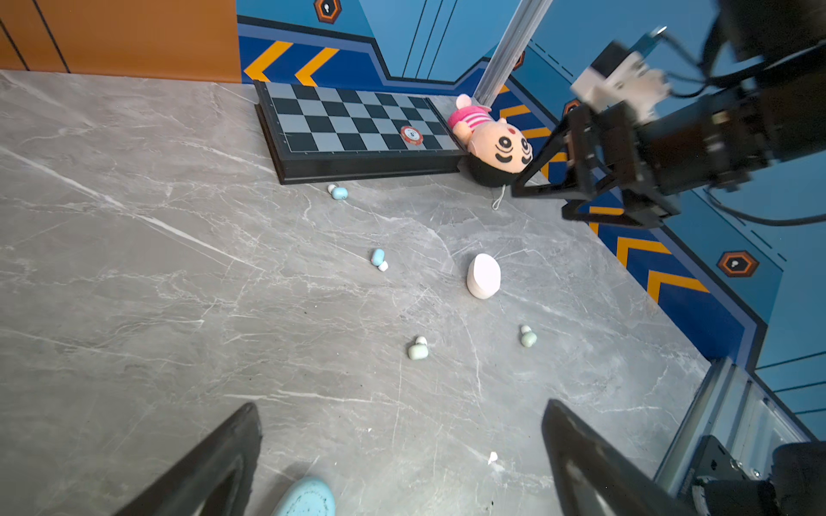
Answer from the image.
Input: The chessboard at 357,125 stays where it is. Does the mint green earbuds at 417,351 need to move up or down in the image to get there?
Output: Up
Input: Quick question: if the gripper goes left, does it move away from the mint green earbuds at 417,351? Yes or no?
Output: Yes
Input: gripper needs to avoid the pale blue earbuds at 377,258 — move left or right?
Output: Right
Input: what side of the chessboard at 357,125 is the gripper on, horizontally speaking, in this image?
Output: Right
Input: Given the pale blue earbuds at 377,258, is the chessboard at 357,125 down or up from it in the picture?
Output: Up
